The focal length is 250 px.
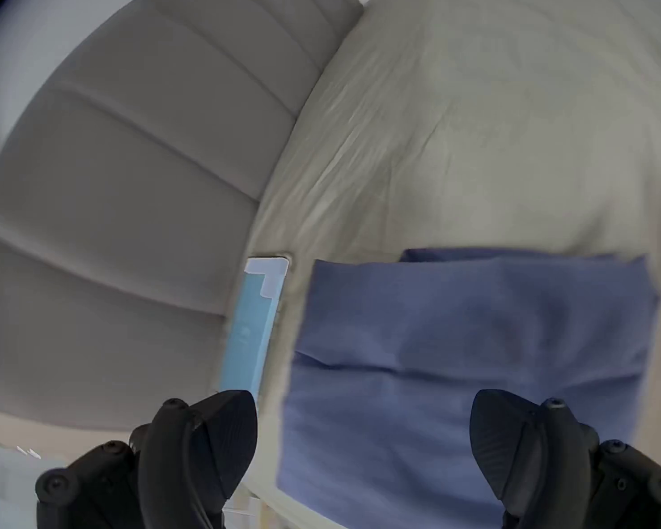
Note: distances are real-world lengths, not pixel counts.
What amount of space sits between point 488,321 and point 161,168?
326mm

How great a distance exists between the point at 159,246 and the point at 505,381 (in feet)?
1.047

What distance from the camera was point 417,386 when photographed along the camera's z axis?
131 millimetres

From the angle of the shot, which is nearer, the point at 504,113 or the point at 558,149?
the point at 558,149

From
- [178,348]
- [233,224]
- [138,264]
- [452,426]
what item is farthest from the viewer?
[233,224]

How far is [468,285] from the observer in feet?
0.448

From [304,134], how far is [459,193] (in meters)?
0.249

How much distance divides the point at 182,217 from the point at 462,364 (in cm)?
29.8

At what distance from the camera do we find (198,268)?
0.275 meters

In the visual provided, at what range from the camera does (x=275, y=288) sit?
249 mm

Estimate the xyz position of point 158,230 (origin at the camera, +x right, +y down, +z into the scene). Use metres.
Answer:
(-0.185, -0.039, 0.234)

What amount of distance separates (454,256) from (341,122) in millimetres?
232

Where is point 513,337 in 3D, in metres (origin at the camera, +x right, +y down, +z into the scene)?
(0.101, 0.040, 0.113)

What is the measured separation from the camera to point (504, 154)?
16.3cm

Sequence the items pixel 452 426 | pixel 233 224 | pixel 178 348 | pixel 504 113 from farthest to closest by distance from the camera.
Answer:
pixel 233 224, pixel 178 348, pixel 504 113, pixel 452 426

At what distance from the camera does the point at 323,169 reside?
282 mm

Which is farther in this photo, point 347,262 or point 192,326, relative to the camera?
point 192,326

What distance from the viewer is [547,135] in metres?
0.143

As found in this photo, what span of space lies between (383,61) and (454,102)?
0.183 m

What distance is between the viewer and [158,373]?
0.741 feet

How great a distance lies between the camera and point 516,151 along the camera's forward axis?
15.7cm

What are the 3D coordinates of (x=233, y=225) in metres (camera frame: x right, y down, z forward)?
(-0.125, -0.050, 0.312)
